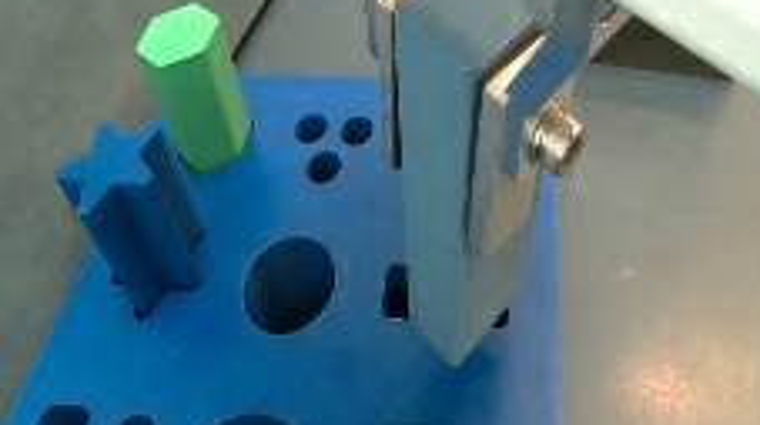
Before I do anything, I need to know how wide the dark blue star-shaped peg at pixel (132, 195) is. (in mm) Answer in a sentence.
The real width of the dark blue star-shaped peg at pixel (132, 195) is roughly 45 mm.
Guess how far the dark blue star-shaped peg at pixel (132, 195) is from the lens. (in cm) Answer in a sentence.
The estimated depth of the dark blue star-shaped peg at pixel (132, 195) from the camera is 21.2 cm.
